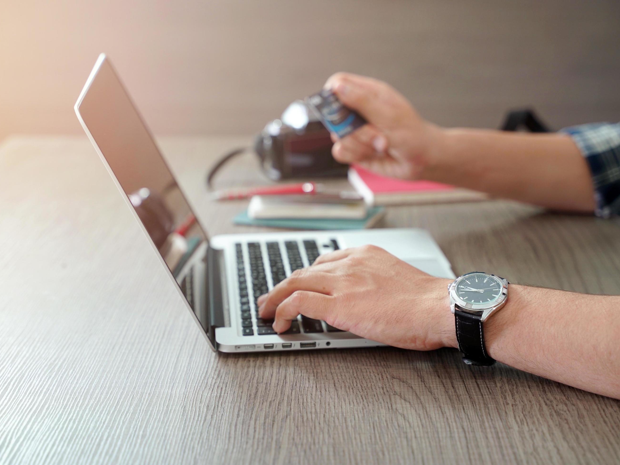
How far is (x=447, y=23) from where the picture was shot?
1.84 metres

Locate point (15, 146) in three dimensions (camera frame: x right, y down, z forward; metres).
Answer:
(-0.66, -0.19, 1.25)

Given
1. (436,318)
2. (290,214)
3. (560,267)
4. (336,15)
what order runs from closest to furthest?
(436,318), (560,267), (290,214), (336,15)

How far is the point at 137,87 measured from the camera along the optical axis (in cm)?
195

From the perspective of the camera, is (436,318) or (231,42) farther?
(231,42)

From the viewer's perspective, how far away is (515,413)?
511 mm

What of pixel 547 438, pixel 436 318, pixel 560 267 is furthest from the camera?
pixel 560 267

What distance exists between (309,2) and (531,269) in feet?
4.44

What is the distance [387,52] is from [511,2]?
0.42m

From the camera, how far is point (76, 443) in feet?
1.61

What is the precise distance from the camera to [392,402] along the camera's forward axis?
0.53m

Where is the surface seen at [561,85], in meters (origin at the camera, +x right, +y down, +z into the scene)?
(0.87, -0.51, 1.90)

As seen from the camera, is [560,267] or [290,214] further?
[290,214]

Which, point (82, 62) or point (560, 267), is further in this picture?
point (82, 62)

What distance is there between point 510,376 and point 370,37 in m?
1.52

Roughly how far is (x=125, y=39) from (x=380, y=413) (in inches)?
68.2

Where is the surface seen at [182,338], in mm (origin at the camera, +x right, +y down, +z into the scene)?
(-146, 121, 638)

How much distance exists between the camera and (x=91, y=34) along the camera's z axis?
1.88 m

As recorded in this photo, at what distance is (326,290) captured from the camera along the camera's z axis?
62cm

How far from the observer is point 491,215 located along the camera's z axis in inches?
38.3

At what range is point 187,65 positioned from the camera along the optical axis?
191 centimetres

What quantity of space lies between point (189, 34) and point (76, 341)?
1470 mm

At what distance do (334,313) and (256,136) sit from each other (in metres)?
0.65
